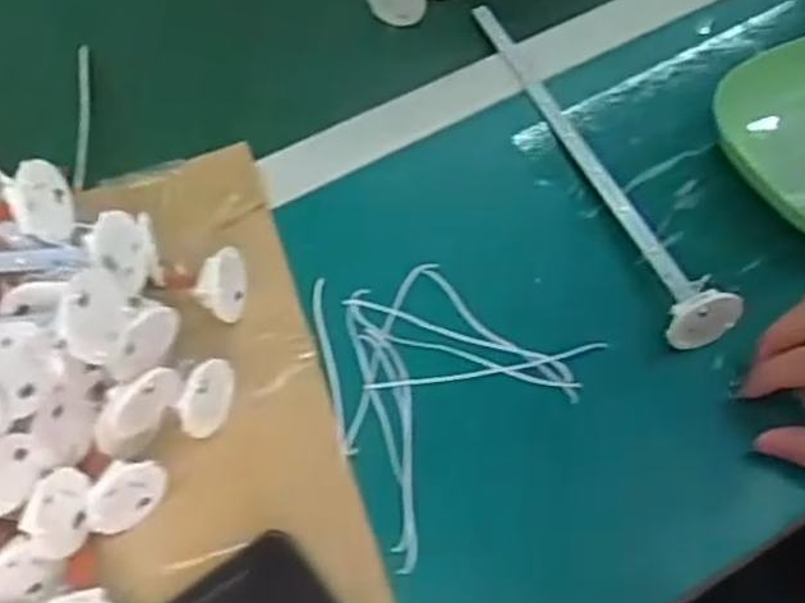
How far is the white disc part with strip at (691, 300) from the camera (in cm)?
53.0
